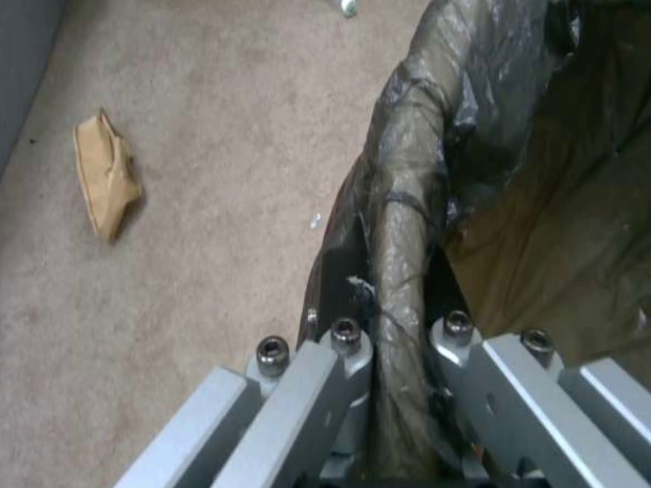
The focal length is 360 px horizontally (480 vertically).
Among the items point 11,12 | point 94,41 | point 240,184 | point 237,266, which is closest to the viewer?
point 237,266

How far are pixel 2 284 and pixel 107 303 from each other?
0.591 ft

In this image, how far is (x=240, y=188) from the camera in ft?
2.08

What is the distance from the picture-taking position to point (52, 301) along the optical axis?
55.2 cm

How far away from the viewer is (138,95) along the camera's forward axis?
2.496 feet

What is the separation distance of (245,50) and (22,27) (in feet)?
1.46

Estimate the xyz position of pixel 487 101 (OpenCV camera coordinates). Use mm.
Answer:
(66, -44, 146)

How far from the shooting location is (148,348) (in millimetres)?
512

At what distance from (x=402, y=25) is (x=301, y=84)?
272mm

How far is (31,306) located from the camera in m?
0.55

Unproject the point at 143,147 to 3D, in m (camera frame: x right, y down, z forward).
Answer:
(-0.349, -0.139, 0.693)

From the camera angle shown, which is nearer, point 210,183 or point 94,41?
point 210,183

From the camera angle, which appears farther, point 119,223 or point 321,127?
point 321,127

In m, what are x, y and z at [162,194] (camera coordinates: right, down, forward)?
(-0.287, -0.065, 0.637)

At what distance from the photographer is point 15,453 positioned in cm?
45.9

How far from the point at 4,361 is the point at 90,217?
18.8cm

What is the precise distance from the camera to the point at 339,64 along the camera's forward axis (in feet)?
2.54

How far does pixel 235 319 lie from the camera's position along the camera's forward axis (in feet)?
1.73

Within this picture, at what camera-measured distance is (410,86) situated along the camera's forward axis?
134 mm

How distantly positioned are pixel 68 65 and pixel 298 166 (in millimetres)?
596

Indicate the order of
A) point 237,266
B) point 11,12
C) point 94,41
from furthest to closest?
point 94,41 > point 11,12 > point 237,266

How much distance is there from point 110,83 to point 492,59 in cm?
86.0

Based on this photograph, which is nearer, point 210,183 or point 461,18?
point 461,18
